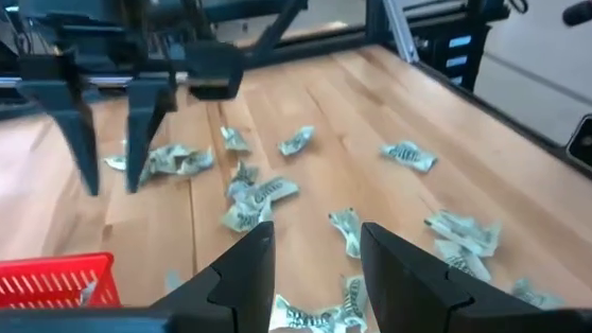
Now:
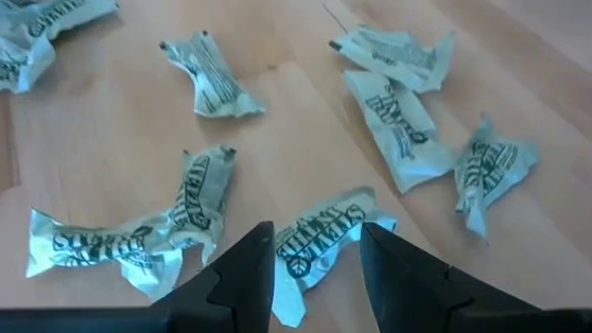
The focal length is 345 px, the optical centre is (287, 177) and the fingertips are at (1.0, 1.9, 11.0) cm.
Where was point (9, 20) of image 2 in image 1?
[244, 193]
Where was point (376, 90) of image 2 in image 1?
[452, 252]
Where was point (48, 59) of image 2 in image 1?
[269, 217]
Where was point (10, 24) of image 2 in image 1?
[245, 195]
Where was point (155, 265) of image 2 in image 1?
out of view
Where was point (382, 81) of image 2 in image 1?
[457, 247]
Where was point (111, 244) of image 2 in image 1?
[312, 318]
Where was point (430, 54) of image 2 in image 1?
[487, 233]
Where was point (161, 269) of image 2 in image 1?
out of view
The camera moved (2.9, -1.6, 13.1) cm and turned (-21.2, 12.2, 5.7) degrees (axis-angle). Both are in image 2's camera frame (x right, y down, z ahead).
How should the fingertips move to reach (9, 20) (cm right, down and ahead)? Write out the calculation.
Same point in image 1: (244, 193)
Lens distortion: small
With the camera's turn undone = (244, 193) rotated by (21.2, -12.2, -5.7) degrees = (156, 67)
Shift in x = 156 - 9 = 147 px
Pixels from centre = 156 - 287 = -131 px
Depth = (focal length * move right - pixels from centre * move ahead) / shift = (345 * 2.9 - (-131) * 13.1) / 147 = (1000.5 - (-1716.1)) / 147 = 2716.6 / 147 = 18.5 cm
Right of the camera: about -15.1 cm
Down from the camera: about -8.5 cm
From the fingertips = (right, down, depth) - fingertips = (-15.1, -8.5, 18.5) - (1.0, 1.9, 11.0) = (-16.1, -10.4, 7.5) cm
Between the fingers? no
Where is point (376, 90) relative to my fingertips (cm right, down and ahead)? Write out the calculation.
Same point in image 1: (452, 252)
Lens distortion: small, but the parallax is too slight for a reliable depth
Estimated depth: about 15.0 cm
Right of the camera = (x - centre x) * depth / focal length = (376 - 287) * 15.0 / 345 = 3.9 cm
Down from the camera = (y - centre y) * depth / focal length = (90 - 177) * 15.0 / 345 = -3.8 cm
From the fingertips = (right, down, depth) - fingertips = (3.9, -3.8, 15.0) - (1.0, 1.9, 11.0) = (2.9, -5.7, 4.0) cm
Between the fingers? no
